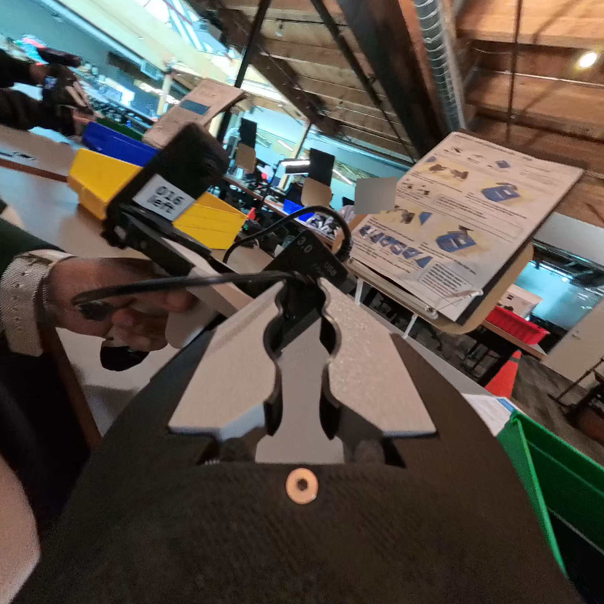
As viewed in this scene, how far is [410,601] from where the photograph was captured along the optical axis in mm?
37

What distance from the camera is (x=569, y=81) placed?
3158 mm

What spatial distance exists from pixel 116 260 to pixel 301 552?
22.0 centimetres

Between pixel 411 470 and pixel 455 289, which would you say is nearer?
pixel 411 470

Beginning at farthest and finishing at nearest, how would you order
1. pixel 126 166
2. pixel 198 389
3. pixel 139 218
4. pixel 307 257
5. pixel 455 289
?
pixel 126 166
pixel 455 289
pixel 139 218
pixel 307 257
pixel 198 389

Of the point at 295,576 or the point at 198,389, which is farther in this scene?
the point at 198,389

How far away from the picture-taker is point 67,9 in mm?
4184

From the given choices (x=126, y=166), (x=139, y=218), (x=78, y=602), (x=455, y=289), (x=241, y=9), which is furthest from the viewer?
(x=241, y=9)

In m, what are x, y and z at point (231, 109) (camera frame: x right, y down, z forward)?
(-0.410, -1.131, 1.556)

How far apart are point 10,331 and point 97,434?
0.110 m

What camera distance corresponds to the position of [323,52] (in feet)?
16.379

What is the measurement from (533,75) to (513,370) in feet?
12.158

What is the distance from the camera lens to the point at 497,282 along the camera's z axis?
0.474 metres

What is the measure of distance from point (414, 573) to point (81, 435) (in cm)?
27.2

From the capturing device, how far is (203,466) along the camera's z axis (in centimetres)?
5.3

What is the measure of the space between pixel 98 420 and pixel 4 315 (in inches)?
4.32

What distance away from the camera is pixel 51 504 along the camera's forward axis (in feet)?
0.633

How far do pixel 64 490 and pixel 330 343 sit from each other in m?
0.250

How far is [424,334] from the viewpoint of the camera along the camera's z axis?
3.726 meters

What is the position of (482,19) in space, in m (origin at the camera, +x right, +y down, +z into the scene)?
(1.808, -2.829, 2.646)

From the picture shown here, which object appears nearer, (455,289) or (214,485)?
(214,485)

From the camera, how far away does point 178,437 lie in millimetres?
62

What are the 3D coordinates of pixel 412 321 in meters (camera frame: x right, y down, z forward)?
(0.238, 0.041, 0.562)
